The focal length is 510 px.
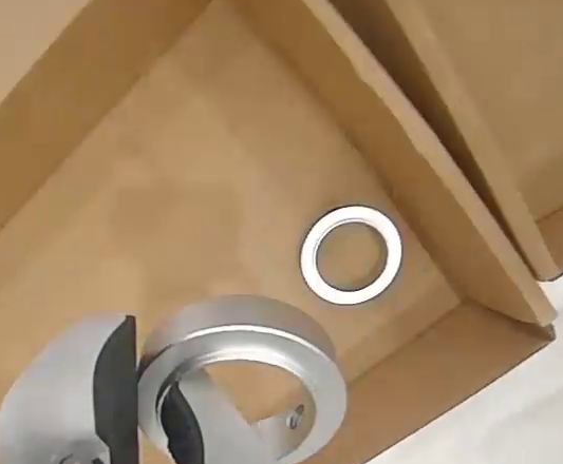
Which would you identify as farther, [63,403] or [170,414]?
[170,414]

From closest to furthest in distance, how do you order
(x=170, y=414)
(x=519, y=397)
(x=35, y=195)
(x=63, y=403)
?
(x=63, y=403)
(x=170, y=414)
(x=35, y=195)
(x=519, y=397)

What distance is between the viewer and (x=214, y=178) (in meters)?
0.28

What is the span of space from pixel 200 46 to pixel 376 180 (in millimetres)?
110

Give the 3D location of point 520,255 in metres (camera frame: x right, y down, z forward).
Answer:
(0.096, 0.011, 0.238)

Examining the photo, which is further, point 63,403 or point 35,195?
point 35,195

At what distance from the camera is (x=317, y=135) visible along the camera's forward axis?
0.926 feet

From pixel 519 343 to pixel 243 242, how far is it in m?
0.14

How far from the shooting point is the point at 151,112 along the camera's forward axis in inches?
10.83

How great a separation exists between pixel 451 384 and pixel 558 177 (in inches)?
4.73

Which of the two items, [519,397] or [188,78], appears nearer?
[188,78]

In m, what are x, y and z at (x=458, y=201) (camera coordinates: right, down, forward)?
(0.067, -0.010, 0.227)

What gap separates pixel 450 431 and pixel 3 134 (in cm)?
29.1

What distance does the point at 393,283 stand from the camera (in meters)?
0.29

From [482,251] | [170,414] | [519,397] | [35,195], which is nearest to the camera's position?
[170,414]

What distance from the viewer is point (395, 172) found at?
0.870ft

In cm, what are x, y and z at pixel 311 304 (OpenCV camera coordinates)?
(1.7, 3.9, 29.1)

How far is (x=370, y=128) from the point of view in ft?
0.82

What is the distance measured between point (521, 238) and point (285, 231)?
10.6cm

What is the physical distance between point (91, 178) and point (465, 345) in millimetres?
210

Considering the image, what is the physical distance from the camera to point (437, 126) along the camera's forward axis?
23.8cm

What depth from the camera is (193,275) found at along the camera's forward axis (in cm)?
28.5

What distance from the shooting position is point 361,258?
0.29m
